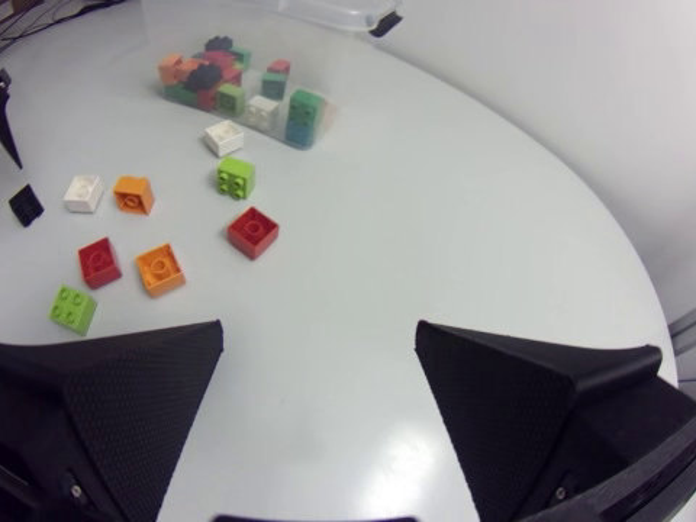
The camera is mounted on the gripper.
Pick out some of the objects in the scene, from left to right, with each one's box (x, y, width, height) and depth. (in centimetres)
1. lime green toy brick: [49, 286, 48, 50], 20.3 cm
2. white toy brick: [64, 175, 39, 38], 26.2 cm
3. red toy brick: [78, 238, 44, 51], 22.7 cm
4. orange toy brick: [113, 175, 41, 40], 26.3 cm
5. orange toy brick: [136, 244, 50, 53], 24.8 cm
6. clear plastic container: [146, 0, 254, 149], 28.4 cm
7. orange toy brick: [158, 54, 25, 32], 33.1 cm
8. teal toy brick: [165, 83, 32, 23], 36.2 cm
9. orange toy brick: [174, 58, 33, 25], 32.9 cm
10. red toy brick: [202, 51, 34, 19], 29.5 cm
11. white toy brick: [204, 120, 41, 37], 32.9 cm
12. lime green toy brick: [216, 157, 39, 43], 29.1 cm
13. teal toy brick: [216, 83, 29, 34], 34.0 cm
14. red toy brick: [222, 68, 20, 18], 31.1 cm
15. red toy brick: [228, 207, 50, 53], 28.5 cm
16. white toy brick: [245, 96, 35, 36], 34.1 cm
17. teal toy brick: [261, 72, 26, 28], 30.3 cm
18. teal toy brick: [284, 88, 42, 61], 31.3 cm

